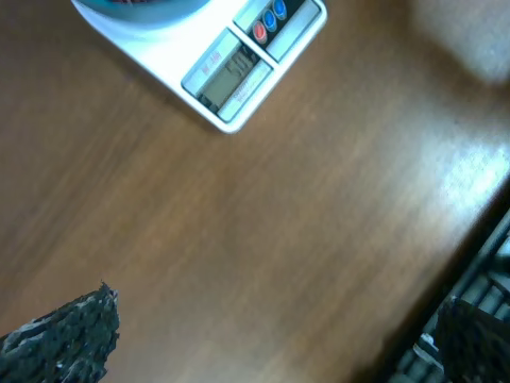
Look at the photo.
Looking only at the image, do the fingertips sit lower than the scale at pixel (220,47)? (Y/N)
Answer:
Y
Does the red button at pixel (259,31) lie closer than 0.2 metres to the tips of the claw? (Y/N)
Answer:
N
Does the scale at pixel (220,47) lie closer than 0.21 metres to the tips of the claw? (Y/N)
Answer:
N
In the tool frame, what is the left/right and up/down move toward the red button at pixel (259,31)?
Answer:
0.021 metres to the left; 0.066 metres up
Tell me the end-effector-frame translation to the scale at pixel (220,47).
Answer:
0.055 metres to the left; 0.053 metres up; 0.258 metres forward
